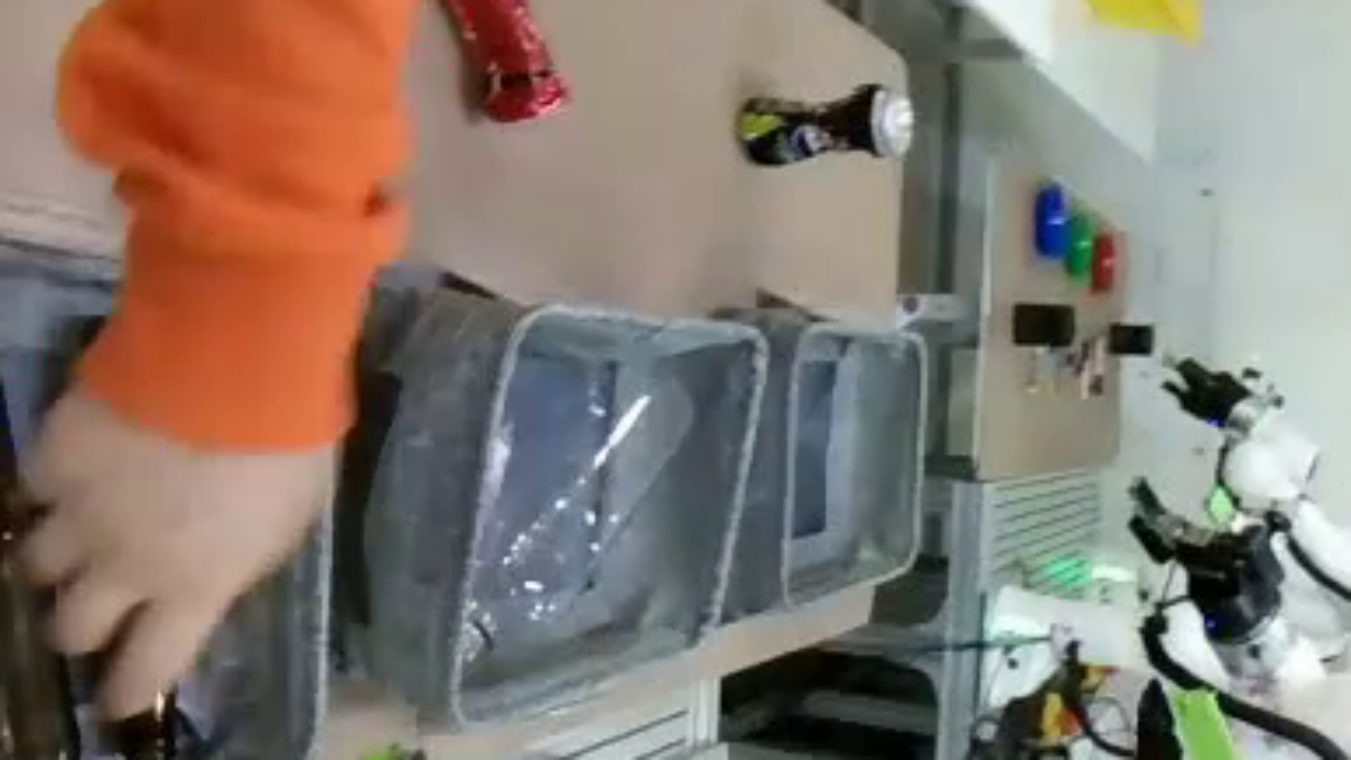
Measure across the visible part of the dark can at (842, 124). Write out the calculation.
Physical span ≈ 13.9 cm
Opposite edges: (736, 132), (911, 120)
Span in pixels = √((911 − 736)² + (132 − 120)²) = 175 px
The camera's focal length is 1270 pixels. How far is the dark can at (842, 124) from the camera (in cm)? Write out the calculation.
Depth = focal length × physical span / span in pixels = 1270 × 13.9 / 175 = 100.9 cm
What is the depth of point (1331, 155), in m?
3.443
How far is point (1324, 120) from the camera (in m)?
3.451
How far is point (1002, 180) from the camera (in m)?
2.206
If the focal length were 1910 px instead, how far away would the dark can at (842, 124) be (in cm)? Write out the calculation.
Depth = focal length × physical span / span in pixels = 1910 × 13.9 / 175 = 151.7 cm
